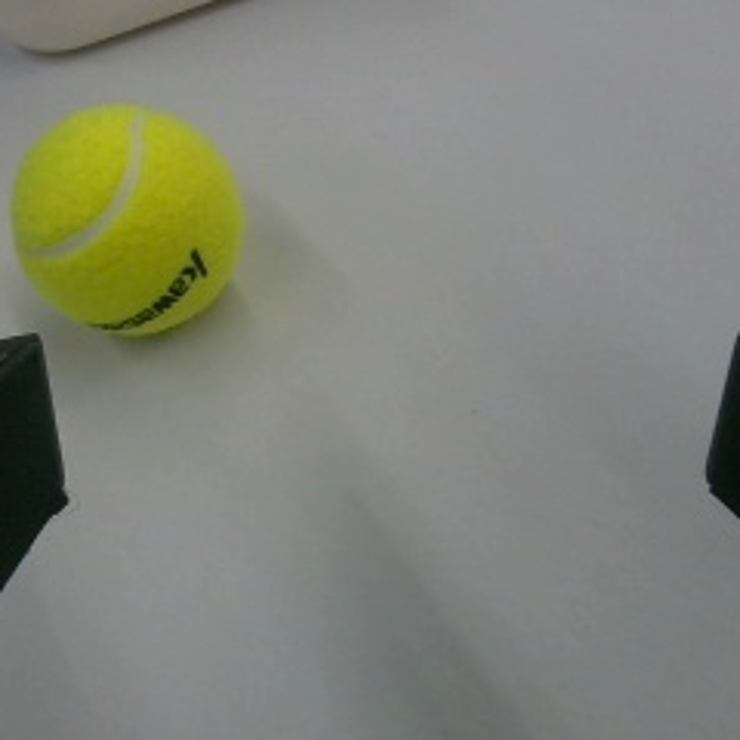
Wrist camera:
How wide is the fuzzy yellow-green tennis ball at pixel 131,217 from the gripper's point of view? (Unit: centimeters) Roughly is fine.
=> 6 cm
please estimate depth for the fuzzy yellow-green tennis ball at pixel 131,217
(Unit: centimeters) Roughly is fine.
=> 17 cm
